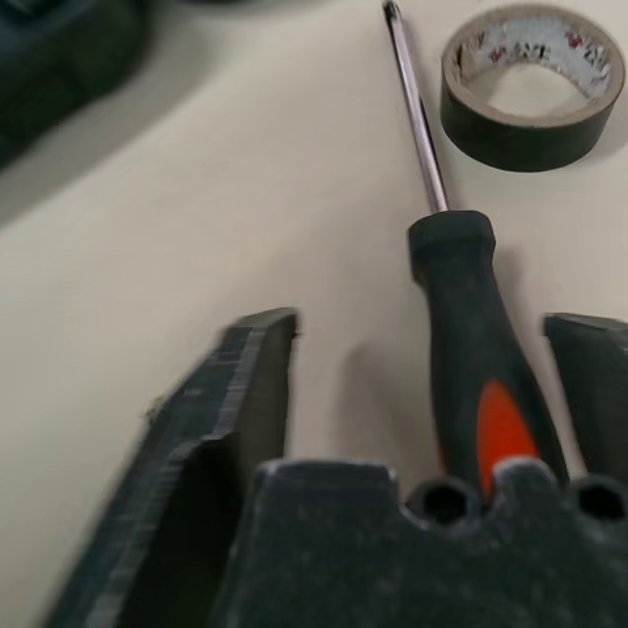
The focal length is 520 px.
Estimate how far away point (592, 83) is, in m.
0.152
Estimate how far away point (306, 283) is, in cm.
13.4
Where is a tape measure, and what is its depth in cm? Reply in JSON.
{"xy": [552, 38], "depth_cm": 15.5}
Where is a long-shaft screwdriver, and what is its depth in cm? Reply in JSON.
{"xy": [491, 411], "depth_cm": 9.6}
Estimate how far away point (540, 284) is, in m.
0.130
